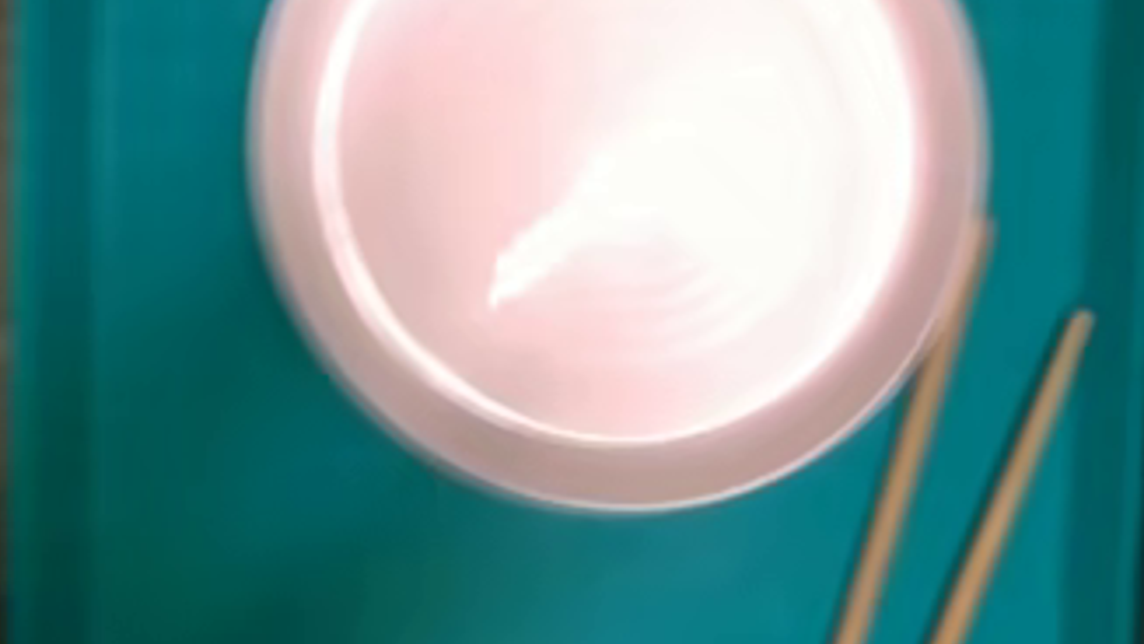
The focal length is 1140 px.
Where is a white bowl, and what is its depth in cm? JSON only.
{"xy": [620, 85], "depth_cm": 30.3}
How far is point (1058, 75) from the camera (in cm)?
33.2
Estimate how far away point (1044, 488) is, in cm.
34.0
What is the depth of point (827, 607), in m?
0.328
